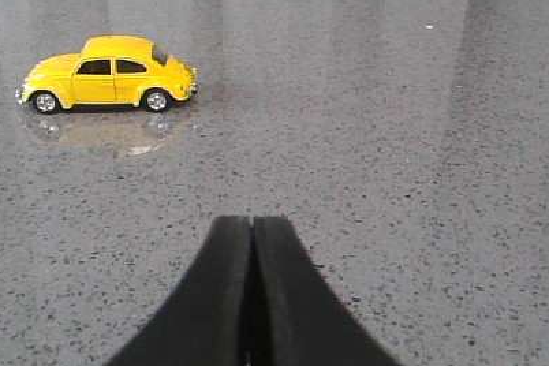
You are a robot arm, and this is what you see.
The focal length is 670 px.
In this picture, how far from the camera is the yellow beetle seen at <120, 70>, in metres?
That's 0.415 m.
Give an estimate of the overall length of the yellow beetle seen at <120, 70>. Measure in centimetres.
It's about 10.4 cm long.
